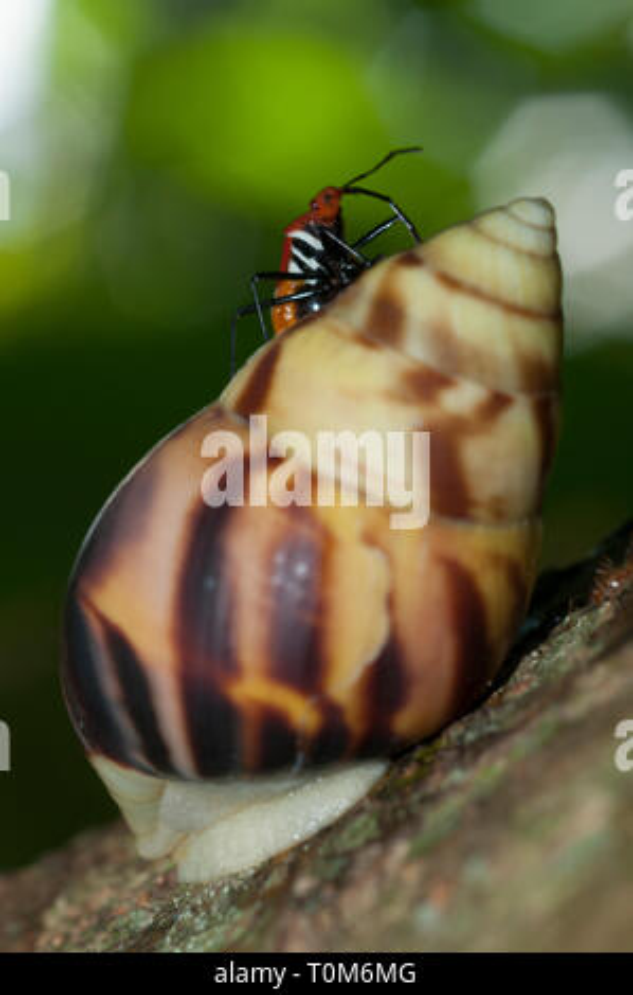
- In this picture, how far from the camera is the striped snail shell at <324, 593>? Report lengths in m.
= 0.121
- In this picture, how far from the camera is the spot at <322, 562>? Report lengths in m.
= 0.121
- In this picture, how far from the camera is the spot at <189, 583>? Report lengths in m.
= 0.122
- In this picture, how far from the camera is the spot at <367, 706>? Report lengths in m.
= 0.122
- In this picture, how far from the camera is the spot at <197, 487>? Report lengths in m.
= 0.124
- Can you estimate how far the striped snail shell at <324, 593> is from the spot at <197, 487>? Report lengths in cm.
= 1.3
